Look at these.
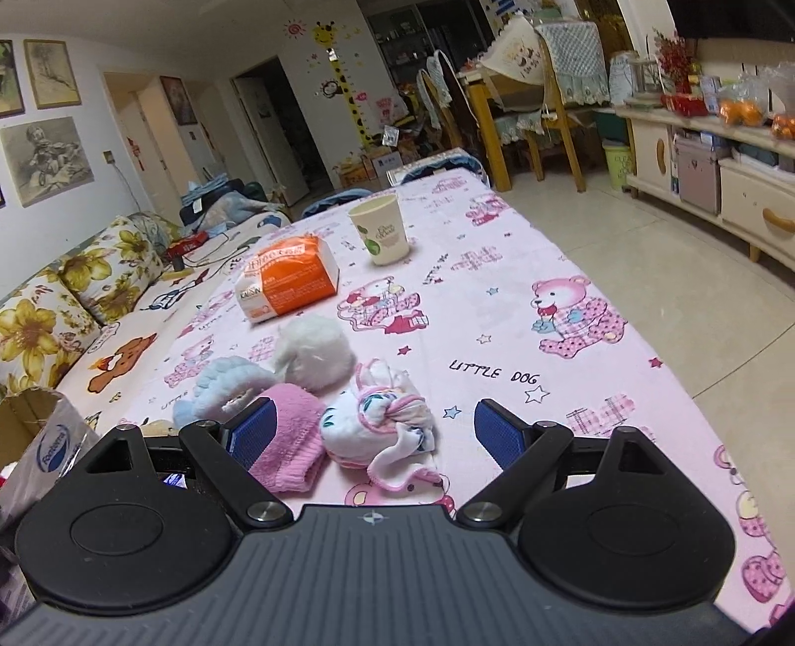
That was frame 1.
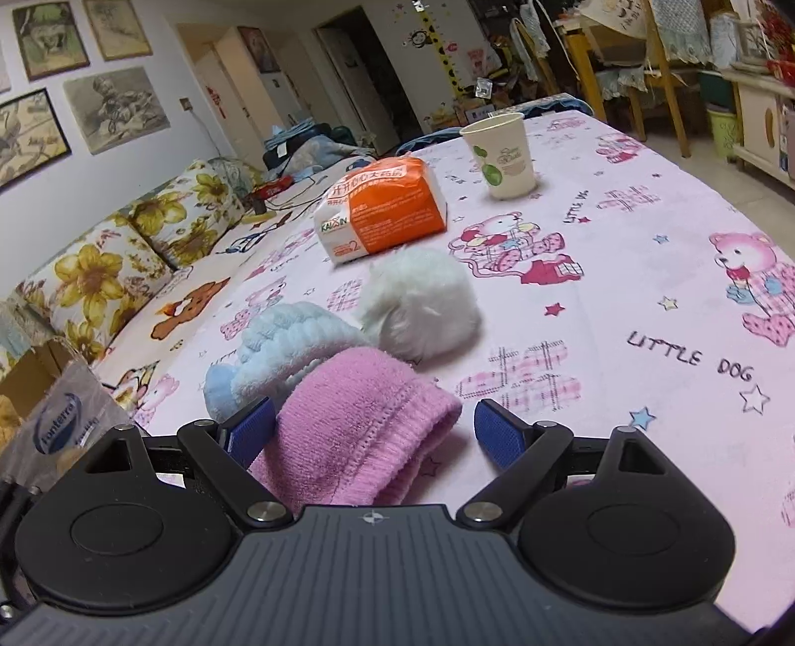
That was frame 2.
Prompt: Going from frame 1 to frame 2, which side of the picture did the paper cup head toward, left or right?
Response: Right

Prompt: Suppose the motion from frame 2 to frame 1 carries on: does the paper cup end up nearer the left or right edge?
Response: Left

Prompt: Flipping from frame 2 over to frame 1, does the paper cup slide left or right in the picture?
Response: Left

